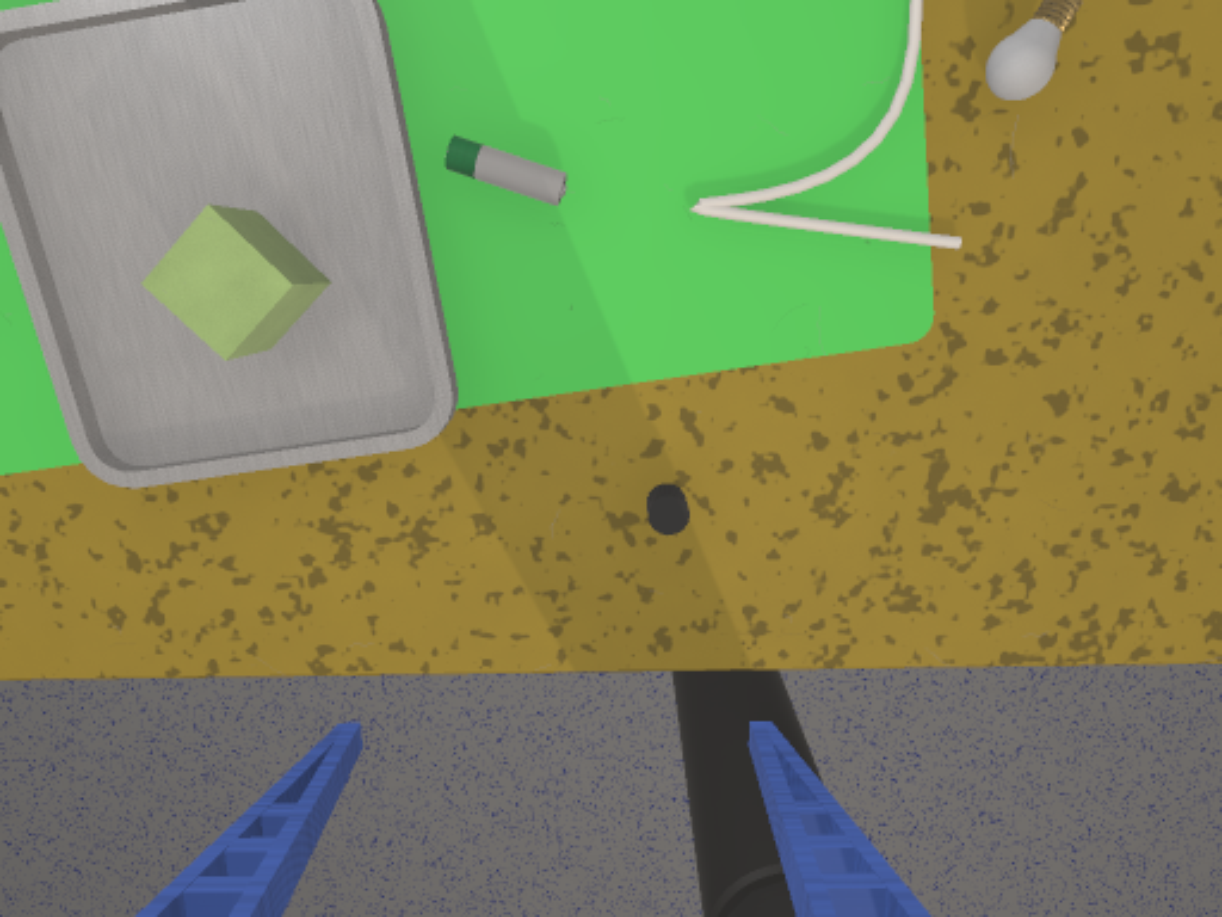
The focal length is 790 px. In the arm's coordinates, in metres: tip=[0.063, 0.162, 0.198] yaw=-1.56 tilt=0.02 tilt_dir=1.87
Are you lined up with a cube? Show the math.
Cube: pixel (235, 280)
Going straight down, the gripper lands at: (593, 454)
Gap right in the picture ≈ -0.139 m
Gap up in the picture ≈ 0.082 m
Picture right, in the arm's axes = (cos(yaw), sin(yaw)) = (cos(-1.56), sin(-1.56)) = (0.011, -1.000)
Picture up, in the arm's axes = (-sin(yaw), cos(yaw)) = (1.000, 0.011)
Move = gap right × picture right + gap up × picture up = -0.139 × (0.011, -1.000) + 0.082 × (1.000, 0.011) = (0.080, 0.140) m
Target = tip + move = (0.063, 0.162) + (0.080, 0.140) = (0.143, 0.302) m
Length of the move = √(0.080² + 0.140²) = 0.161 m
Lined up (within 0.02 m)? 0.161 ≥ 0.02, so no
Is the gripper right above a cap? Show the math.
Cap: pixel (667, 509)
Going straight down, the gripper lands at: (593, 454)
Gap right in the picture ≈ 0.034 m
Gap up in the picture ≈ -0.021 m
Picture right, in the arm's axes = (cos(yaw), sin(yaw)) = (cos(-1.56), sin(-1.56)) = (0.011, -1.000)
Picture up, in the arm's axes = (-sin(yaw), cos(yaw)) = (1.000, 0.011)
Move = gap right × picture right + gap up × picture up = 0.034 × (0.011, -1.000) + (-0.021) × (1.000, 0.011) = (-0.021, -0.034) m
Target = tip + move = (0.063, 0.162) + (-0.021, -0.034) = (0.042, 0.128) m
Length of the move = √((-0.021)² + (-0.034)²) = 0.040 m
Lined up (within 0.02 m)? 0.040 ≥ 0.02, so no
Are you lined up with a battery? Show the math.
Battery: pixel (507, 170)
Going straight down, the gripper lands at: (593, 454)
Gap right in the picture ≈ -0.035 m
Gap up in the picture ≈ 0.125 m
Picture right, in the arm's axes = (cos(yaw), sin(yaw)) = (cos(-1.56), sin(-1.56)) = (0.011, -1.000)
Picture up, in the arm's axes = (-sin(yaw), cos(yaw)) = (1.000, 0.011)
Move = gap right × picture right + gap up × picture up = -0.035 × (0.011, -1.000) + 0.125 × (1.000, 0.011) = (0.125, 0.036) m
Target = tip + move = (0.063, 0.162) + (0.125, 0.036) = (0.188, 0.198) m
Length of the move = √(0.125² + 0.036²) = 0.130 m
Lined up (within 0.02 m)? 0.130 ≥ 0.02, so no
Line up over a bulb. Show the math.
Bulb: pixel (1029, 51)
Going straight down, the gripper lands at: (593, 454)
Gap right in the picture ≈ 0.173 m
Gap up in the picture ≈ 0.167 m
Picture right, in the arm's axes = (cos(yaw), sin(yaw)) = (cos(-1.56), sin(-1.56)) = (0.011, -1.000)
Picture up, in the arm's axes = (-sin(yaw), cos(yaw)) = (1.000, 0.011)
Move = gap right × picture right + gap up × picture up = 0.173 × (0.011, -1.000) + 0.167 × (1.000, 0.011) = (0.169, -0.171) m
Target = tip + move = (0.063, 0.162) + (0.169, -0.171) = (0.232, -0.009) m
Length of the move = √(0.169² + (-0.171)²) = 0.240 m
Lined up before moving (within 0.02 m)? 0.240 ≥ 0.02, so no
